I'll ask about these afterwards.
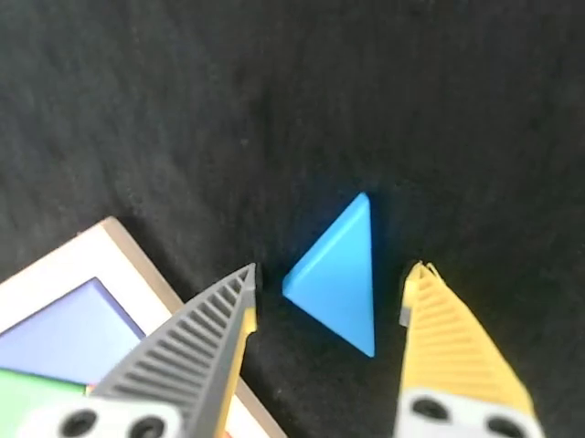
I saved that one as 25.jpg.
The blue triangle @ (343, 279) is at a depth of 11.0 centimeters.
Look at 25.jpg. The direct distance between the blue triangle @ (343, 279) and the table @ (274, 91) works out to 5.1 centimeters.
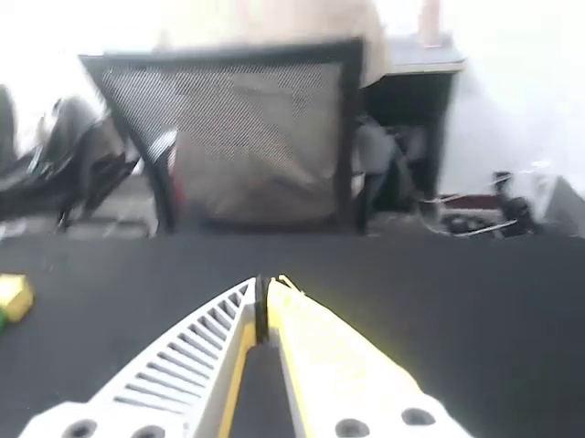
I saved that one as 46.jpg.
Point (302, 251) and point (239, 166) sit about 30.3 centimeters from each other.
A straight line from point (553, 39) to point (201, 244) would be 147.6 centimeters long.
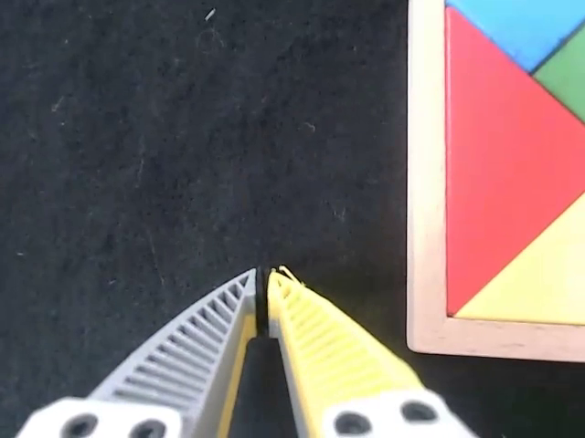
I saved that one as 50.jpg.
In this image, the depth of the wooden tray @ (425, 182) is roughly 13.0 centimeters.
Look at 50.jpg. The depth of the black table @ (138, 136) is 14.5 centimeters.
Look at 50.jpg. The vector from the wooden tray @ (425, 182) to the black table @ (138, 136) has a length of 9.8 centimeters.
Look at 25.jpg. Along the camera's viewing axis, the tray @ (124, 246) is 11.0 centimeters out.
